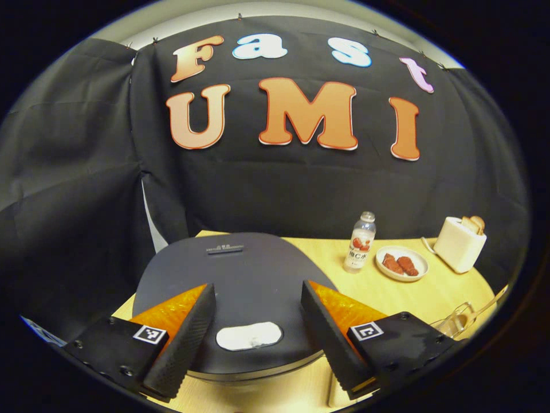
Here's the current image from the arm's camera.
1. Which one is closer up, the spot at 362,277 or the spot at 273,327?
the spot at 273,327
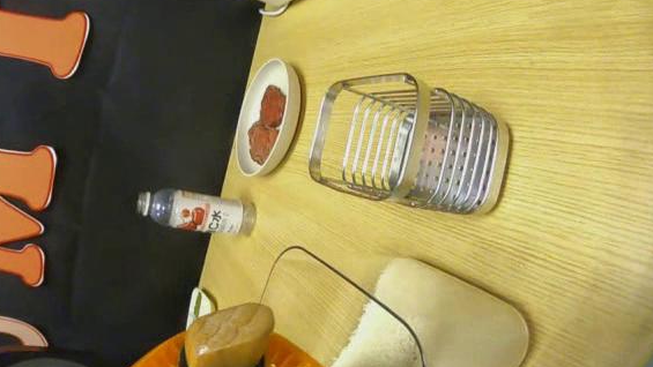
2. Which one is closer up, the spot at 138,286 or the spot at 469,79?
the spot at 469,79
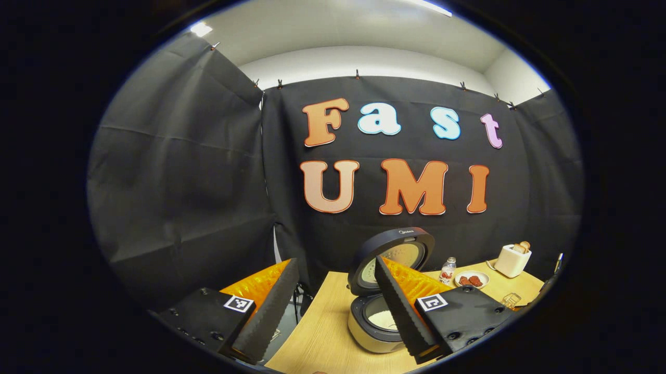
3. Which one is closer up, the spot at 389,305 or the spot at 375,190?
the spot at 389,305
